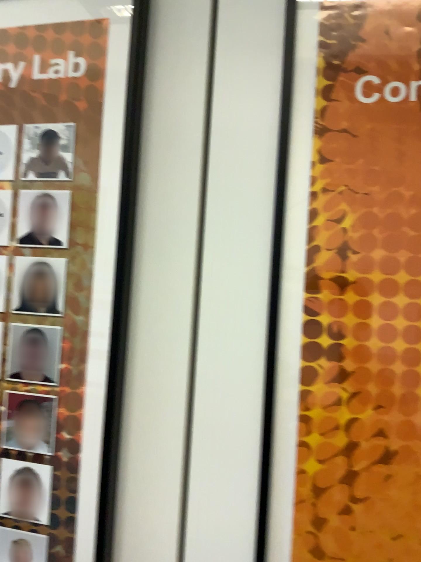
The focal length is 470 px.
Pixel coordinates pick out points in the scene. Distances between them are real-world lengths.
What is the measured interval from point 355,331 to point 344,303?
0.11 feet

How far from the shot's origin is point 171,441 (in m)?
0.58

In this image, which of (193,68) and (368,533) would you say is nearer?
(368,533)

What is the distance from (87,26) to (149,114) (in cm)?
14

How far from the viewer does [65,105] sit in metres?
0.63

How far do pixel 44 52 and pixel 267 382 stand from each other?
0.53 metres

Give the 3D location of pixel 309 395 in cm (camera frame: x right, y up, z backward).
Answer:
(11, -13, -52)

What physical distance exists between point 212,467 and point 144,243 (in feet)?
0.96

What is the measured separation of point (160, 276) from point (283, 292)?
0.52ft

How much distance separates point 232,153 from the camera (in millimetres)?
591

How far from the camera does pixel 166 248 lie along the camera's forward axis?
0.60 meters

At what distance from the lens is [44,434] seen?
0.61 m

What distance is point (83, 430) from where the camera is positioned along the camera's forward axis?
588mm

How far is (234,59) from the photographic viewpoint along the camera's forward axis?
1.95 feet

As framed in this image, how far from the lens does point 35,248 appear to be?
2.09 feet

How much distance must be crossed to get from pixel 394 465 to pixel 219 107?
1.53 ft

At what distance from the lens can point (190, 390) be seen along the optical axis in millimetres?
584

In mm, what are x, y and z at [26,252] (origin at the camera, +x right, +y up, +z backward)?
(-250, 31, -639)

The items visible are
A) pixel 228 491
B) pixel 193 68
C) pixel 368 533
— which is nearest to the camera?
pixel 368 533

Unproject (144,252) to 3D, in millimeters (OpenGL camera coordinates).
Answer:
(-85, 29, -611)

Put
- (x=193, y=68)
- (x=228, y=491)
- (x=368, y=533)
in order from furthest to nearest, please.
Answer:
(x=193, y=68) > (x=228, y=491) > (x=368, y=533)

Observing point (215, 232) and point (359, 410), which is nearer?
point (359, 410)

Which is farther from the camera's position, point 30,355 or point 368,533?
point 30,355
